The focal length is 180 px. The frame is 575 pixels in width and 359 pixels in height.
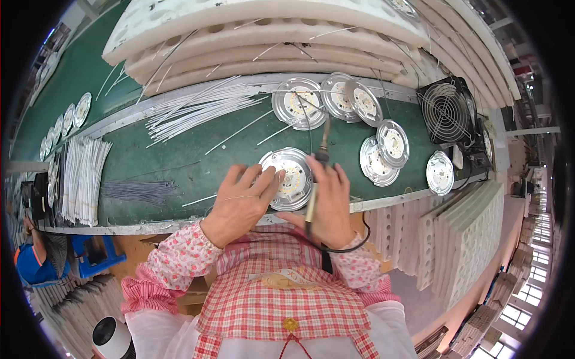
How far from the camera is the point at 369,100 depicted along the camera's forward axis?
1.045 feet

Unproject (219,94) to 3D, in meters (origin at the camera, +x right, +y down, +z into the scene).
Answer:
(-0.124, -0.170, 0.289)

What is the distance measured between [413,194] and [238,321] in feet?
1.39

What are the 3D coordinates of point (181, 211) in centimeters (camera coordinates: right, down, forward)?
(-19.1, 4.3, 29.1)

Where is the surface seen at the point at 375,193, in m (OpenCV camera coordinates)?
(0.179, 0.012, 0.342)

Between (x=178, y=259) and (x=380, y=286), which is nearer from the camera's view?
(x=178, y=259)

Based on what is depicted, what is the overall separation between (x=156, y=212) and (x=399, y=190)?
506mm

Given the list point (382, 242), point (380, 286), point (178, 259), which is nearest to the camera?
point (178, 259)

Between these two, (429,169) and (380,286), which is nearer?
(380,286)

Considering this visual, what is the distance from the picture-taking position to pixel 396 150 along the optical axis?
0.34 metres

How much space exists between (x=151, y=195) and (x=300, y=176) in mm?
282

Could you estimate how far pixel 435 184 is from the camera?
355mm

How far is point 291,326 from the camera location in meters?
0.17

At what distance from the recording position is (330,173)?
0.924 ft

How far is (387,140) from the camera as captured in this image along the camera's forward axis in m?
0.33

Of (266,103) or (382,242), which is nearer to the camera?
(266,103)

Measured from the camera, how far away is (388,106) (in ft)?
1.11

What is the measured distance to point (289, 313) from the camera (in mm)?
195

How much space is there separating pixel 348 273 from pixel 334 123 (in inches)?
10.89

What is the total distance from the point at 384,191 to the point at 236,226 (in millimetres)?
296

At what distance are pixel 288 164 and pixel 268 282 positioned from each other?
0.19 m

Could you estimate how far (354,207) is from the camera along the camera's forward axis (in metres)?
0.34

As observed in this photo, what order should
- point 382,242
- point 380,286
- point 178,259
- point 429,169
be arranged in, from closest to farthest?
point 178,259 < point 380,286 < point 429,169 < point 382,242
